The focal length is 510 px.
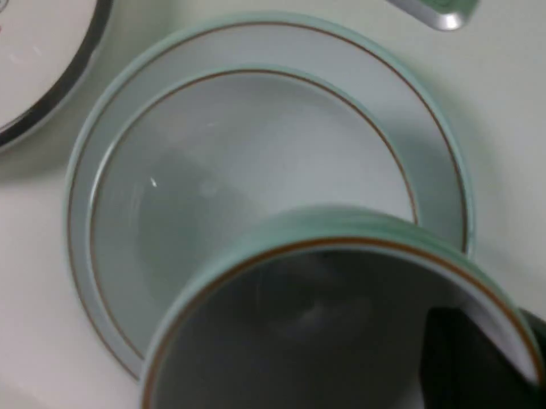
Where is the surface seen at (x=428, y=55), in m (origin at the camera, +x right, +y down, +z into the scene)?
(0.077, -0.074, 0.255)

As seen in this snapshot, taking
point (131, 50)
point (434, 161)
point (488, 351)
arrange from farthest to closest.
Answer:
point (131, 50) → point (434, 161) → point (488, 351)

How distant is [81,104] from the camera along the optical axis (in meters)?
0.265

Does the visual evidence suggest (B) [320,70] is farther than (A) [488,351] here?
Yes

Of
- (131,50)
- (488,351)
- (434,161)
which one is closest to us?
(488,351)

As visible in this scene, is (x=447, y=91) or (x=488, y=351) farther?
(x=447, y=91)

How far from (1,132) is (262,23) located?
13.1 cm

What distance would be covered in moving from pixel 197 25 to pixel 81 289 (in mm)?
140

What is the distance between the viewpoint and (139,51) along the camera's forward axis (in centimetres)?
26.8

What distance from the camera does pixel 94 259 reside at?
0.250 metres

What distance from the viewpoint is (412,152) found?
240 millimetres

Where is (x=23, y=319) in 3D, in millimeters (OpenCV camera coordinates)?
(-124, 57, 260)

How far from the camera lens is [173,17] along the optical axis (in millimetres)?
268

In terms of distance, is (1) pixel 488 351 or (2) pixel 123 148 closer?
(1) pixel 488 351

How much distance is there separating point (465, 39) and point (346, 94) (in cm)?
6.6

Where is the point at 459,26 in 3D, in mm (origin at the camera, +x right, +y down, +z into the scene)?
(92, -88, 255)

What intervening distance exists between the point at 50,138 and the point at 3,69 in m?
0.041

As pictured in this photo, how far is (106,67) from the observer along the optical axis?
26.8 cm

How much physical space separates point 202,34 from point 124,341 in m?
0.151

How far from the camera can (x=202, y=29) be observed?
0.246 m

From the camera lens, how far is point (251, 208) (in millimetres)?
249

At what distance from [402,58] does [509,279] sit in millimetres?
119

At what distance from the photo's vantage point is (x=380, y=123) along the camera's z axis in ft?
0.802
